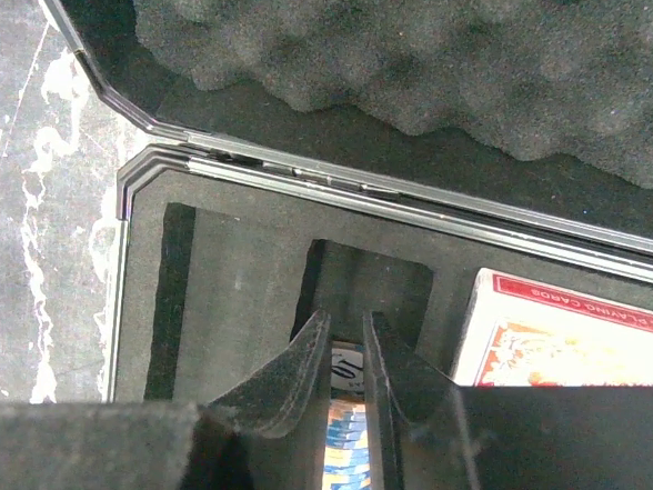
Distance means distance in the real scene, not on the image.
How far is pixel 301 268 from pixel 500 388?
12.3 centimetres

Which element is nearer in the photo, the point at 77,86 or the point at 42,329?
the point at 77,86

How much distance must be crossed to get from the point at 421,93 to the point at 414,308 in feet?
0.244

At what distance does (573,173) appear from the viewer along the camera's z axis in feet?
0.433

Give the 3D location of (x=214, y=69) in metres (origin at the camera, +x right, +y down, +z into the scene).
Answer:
(-0.033, -0.053, 0.147)

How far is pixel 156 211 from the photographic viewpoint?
16.5 centimetres

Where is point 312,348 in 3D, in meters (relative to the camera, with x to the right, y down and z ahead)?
(-0.003, 0.023, 0.107)

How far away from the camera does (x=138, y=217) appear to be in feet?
0.547

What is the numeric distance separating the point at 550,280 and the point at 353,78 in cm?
8.0

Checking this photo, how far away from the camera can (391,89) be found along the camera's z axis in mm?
133

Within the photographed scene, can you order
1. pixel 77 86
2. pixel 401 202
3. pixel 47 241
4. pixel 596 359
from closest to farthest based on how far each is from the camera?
1. pixel 596 359
2. pixel 401 202
3. pixel 77 86
4. pixel 47 241

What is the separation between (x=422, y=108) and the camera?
0.435 feet

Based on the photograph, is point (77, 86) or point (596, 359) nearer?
point (596, 359)

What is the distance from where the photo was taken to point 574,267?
0.441 feet

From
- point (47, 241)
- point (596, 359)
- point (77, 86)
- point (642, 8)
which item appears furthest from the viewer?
point (47, 241)

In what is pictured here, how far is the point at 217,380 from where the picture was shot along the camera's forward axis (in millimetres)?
197

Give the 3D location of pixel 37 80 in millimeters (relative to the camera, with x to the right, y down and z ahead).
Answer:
(-130, -74, 225)

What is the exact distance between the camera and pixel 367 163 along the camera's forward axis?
0.139 meters

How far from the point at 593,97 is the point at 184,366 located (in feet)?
0.567

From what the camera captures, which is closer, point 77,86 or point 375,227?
point 375,227

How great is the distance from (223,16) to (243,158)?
41mm

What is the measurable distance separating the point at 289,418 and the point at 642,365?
3.99 inches

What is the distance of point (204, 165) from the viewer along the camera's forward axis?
15.5 cm
